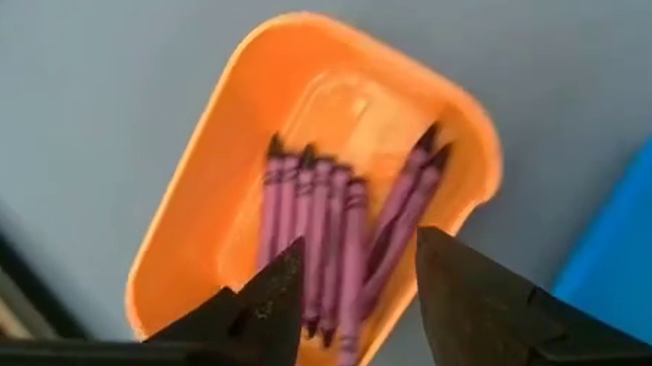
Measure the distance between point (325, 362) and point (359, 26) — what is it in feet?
0.518

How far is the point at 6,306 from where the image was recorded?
0.922ft

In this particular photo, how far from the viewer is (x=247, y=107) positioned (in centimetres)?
19.5

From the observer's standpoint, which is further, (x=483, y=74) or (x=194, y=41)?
(x=194, y=41)

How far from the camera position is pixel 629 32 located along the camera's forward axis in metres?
0.184

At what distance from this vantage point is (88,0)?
0.255 m

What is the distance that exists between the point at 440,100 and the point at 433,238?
77 millimetres

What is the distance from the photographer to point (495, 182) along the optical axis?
0.492 ft

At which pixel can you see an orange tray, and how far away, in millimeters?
[217, 179], 207 millimeters

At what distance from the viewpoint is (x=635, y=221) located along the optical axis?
190mm

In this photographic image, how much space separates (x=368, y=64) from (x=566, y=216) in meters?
0.105

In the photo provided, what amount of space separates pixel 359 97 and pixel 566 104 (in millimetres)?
86

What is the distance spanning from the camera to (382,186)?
0.708 ft

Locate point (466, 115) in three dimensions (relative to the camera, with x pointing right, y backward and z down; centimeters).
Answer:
(4.5, -15.1, -2.2)

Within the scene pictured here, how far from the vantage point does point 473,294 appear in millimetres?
76

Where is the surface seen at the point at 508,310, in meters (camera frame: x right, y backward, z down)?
(0.026, -0.069, 0.018)

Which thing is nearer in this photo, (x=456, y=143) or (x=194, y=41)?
(x=456, y=143)

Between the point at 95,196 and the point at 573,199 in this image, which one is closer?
the point at 573,199
